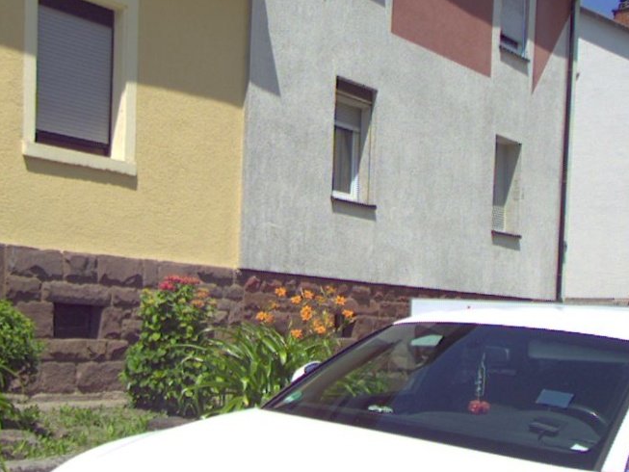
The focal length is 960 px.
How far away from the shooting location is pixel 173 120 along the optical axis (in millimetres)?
9720

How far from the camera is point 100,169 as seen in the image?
351 inches

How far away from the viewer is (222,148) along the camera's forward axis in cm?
1037

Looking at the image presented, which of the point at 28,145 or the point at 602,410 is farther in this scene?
the point at 28,145

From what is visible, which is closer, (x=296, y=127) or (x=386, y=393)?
(x=386, y=393)

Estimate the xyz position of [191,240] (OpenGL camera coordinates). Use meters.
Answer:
(-1.29, -0.04, -9.93)

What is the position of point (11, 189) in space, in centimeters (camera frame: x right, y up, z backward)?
(-262, 40, -805)

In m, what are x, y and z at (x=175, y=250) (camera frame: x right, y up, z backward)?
(-1.42, -0.14, -9.71)

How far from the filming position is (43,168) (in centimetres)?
834

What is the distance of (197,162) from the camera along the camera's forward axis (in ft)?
32.9

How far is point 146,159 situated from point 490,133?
726 centimetres

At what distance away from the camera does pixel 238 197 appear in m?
10.5

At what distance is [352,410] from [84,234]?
546 centimetres

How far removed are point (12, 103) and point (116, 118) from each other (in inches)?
52.0

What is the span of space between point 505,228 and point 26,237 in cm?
974

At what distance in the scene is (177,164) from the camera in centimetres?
977

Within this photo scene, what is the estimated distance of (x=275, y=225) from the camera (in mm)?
10937

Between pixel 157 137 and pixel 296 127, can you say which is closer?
pixel 157 137

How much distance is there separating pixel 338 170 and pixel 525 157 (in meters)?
4.46

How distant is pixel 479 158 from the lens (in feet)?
49.0

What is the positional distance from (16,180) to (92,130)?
47.1 inches

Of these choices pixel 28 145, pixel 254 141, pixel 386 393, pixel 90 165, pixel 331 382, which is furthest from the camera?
pixel 254 141

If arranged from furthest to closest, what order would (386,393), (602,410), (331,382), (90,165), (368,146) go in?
(368,146)
(90,165)
(386,393)
(331,382)
(602,410)
